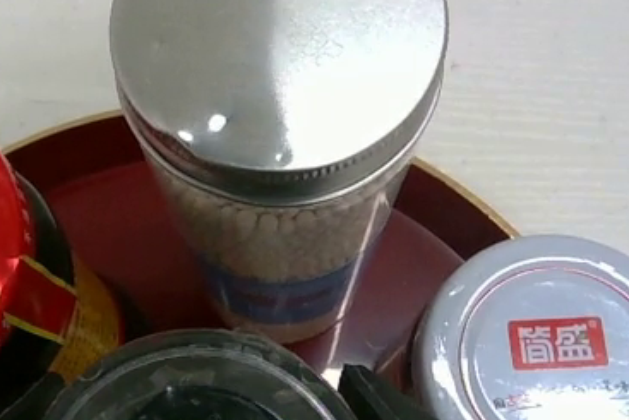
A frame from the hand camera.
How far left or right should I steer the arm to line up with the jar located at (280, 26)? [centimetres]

right: 1.4 cm

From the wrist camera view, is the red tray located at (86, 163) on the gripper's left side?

yes

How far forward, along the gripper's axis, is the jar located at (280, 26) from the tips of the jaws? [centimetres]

2.5 cm

